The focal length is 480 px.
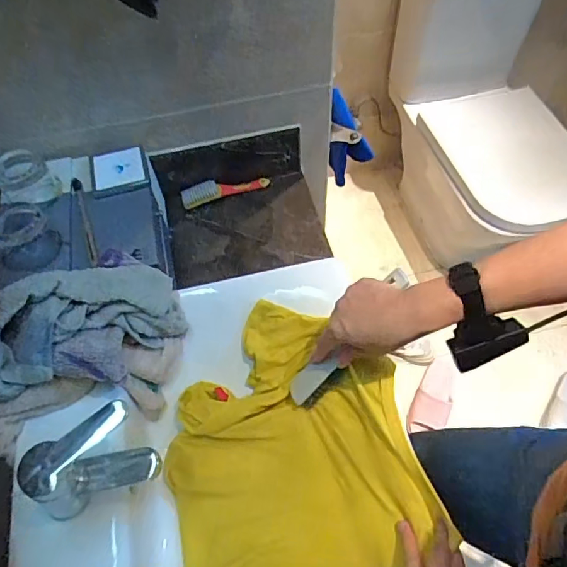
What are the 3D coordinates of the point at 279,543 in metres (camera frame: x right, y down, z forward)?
(-0.004, 0.279, 0.512)

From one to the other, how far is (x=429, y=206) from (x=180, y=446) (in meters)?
1.16

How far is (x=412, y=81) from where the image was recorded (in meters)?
1.35

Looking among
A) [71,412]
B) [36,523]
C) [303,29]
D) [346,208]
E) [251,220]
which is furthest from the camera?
[346,208]

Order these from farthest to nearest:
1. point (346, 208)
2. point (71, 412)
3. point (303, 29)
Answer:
point (346, 208), point (303, 29), point (71, 412)

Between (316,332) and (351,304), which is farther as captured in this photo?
(316,332)

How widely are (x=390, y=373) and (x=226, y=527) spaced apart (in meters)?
0.25

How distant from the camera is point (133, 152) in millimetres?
748

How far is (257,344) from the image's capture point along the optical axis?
62.1 cm

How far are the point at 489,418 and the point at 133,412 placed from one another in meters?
1.02

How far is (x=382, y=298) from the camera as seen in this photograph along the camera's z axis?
0.48 metres

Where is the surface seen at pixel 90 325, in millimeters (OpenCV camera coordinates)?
(-220, 48, 542)

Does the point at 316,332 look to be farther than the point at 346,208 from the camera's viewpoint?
No

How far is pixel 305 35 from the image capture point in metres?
0.73

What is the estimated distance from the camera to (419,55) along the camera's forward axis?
4.126 feet

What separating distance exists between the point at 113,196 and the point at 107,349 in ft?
0.94

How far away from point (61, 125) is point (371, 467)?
2.227 ft

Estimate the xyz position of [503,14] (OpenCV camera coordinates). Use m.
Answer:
(0.545, -0.667, 1.178)

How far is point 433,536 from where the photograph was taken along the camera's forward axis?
0.45 meters

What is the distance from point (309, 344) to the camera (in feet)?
1.97

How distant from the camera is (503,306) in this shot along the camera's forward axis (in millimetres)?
428

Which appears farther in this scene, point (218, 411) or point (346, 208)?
point (346, 208)

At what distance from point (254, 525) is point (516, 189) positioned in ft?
4.67
